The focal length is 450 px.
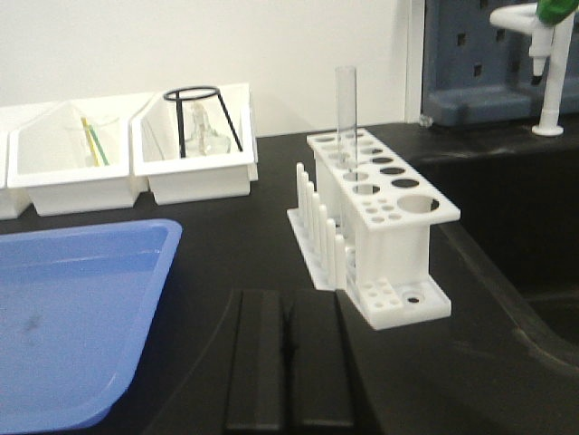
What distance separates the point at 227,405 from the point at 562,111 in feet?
2.82

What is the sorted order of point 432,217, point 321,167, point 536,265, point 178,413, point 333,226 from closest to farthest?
point 178,413 < point 432,217 < point 333,226 < point 321,167 < point 536,265

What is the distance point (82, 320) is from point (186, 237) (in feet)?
0.51

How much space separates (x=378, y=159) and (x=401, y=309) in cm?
15.0

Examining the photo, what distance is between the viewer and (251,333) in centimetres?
9.4

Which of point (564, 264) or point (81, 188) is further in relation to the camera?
point (564, 264)

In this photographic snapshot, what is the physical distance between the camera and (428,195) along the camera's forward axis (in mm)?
351

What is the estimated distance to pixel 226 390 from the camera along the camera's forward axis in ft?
0.26

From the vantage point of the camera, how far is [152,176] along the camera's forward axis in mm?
588

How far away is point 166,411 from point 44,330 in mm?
381

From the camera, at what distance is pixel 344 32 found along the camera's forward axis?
79.6 cm

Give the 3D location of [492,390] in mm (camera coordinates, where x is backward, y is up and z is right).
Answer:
(-299, -123, 133)

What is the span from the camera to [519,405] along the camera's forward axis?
0.29 meters

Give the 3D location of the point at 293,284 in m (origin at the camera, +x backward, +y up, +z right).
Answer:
(-0.423, -0.076, 0.003)

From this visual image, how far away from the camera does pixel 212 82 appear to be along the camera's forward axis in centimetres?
81.9

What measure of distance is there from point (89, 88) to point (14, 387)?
60.8 centimetres

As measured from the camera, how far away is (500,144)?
0.71 metres

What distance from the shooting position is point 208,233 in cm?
53.0

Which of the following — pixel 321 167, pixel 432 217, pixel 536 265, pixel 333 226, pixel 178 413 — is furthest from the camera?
pixel 536 265

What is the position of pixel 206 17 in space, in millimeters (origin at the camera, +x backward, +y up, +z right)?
(-772, 320, -144)

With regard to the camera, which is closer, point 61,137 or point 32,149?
point 32,149

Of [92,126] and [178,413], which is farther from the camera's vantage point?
[92,126]

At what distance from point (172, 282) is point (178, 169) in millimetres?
181
